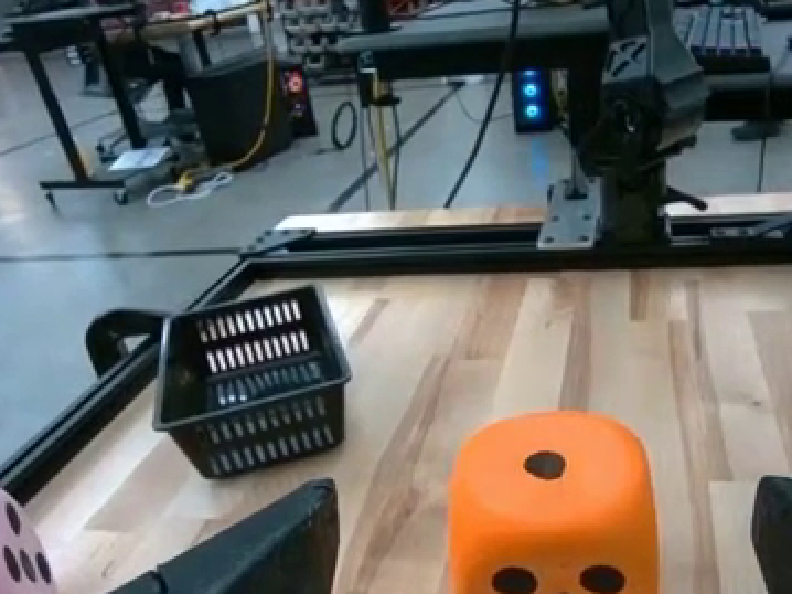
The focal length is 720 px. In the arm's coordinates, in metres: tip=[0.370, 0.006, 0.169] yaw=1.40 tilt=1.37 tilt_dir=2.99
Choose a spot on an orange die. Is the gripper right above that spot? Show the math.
Orange die: pixel (550, 528)
Spot straight below the gripper: below the image
Gap right in the image: about 0.001 m
Gap up in the image: about 0.112 m
Image right, in the arm's axes = (cos(yaw), sin(yaw)) = (cos(1.40), sin(1.40)) = (0.170, 0.985)
Image up, in the arm's axes = (-sin(yaw), cos(yaw)) = (-0.985, 0.170)
Move = gap right * image right + gap up * image up = 0.001 * (0.170, 0.985) + 0.112 * (-0.985, 0.170) = (-0.110, 0.020) m
Goal = tip + move = (0.370, 0.006) + (-0.110, 0.020) = (0.260, 0.026) m
Length of the move = sqrt((-0.110)^2 + 0.020^2) = 0.112 m
Lined up (within 0.02 m)? 0.112 >= 0.02, so no
